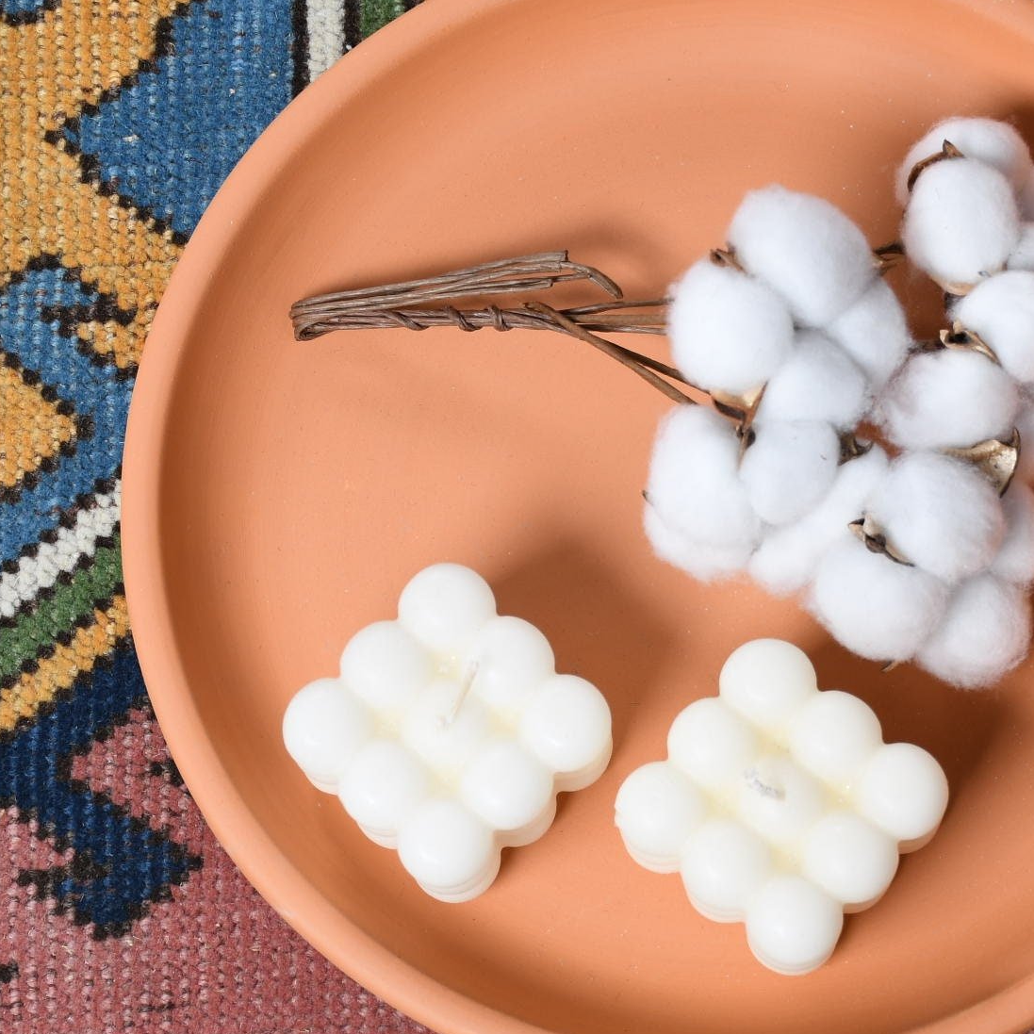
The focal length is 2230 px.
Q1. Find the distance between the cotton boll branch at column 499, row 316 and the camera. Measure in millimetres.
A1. 495

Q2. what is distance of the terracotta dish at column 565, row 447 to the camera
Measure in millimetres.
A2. 522

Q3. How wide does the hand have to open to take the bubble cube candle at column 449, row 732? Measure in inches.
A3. 2.3

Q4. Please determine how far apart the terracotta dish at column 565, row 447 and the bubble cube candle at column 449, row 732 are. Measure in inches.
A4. 3.1

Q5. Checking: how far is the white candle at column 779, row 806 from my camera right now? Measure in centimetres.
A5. 47.5

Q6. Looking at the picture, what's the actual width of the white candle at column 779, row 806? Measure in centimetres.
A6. 5.9

